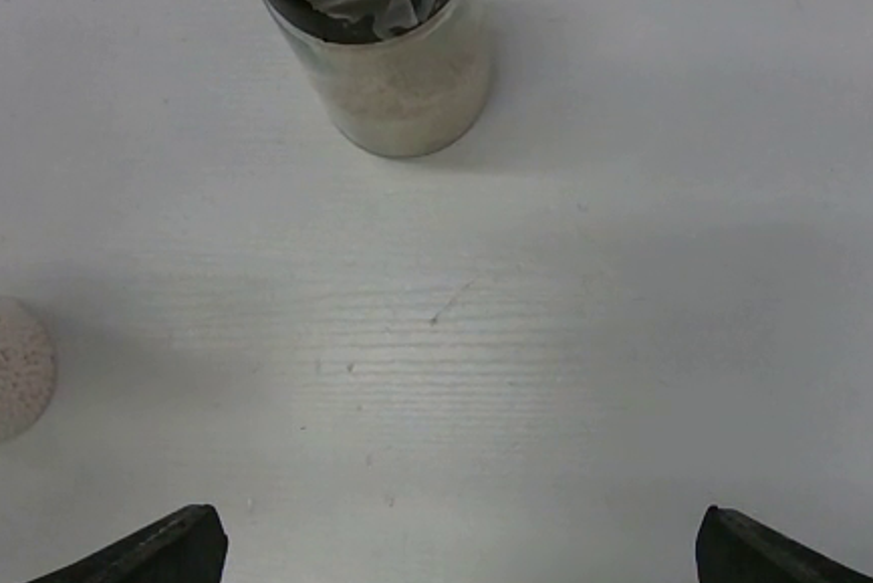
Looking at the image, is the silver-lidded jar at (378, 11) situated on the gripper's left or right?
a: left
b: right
a: left
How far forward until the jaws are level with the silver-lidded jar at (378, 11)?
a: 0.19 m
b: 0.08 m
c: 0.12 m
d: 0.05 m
c: 0.12 m
